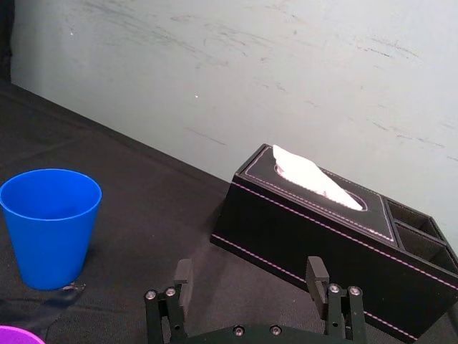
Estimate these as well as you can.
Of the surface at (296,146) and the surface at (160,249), the surface at (160,249) is lower.
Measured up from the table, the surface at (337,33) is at 27.1 cm.
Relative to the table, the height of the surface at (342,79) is 19.5 cm.
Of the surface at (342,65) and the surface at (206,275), the surface at (342,65) is higher.
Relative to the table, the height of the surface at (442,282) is 8.6 cm.
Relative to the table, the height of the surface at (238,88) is 9.8 cm.
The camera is 22.4 cm above the table.
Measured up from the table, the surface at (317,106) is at 12.7 cm.
